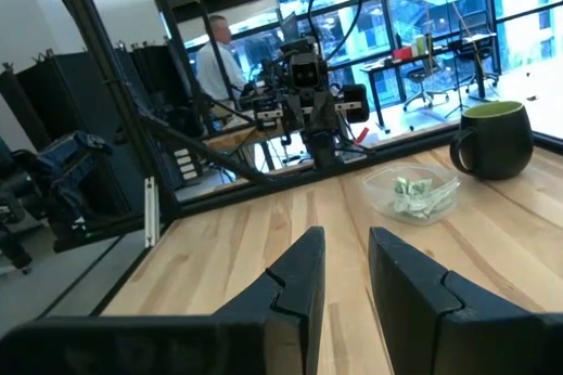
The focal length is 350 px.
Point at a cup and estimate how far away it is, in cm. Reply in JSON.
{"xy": [491, 145], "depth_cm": 50.4}
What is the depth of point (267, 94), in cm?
60.3
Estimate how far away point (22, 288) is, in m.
2.860
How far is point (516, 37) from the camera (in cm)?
437.9
